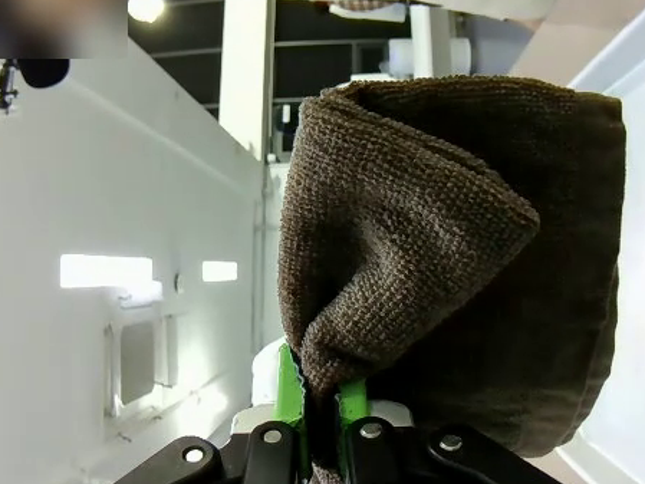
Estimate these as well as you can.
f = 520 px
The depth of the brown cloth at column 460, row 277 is 0.3 feet.
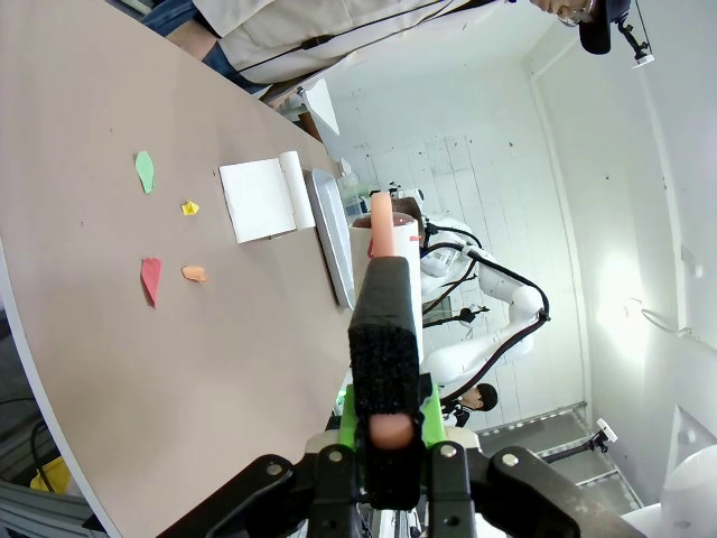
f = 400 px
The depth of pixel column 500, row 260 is 13.0 feet.
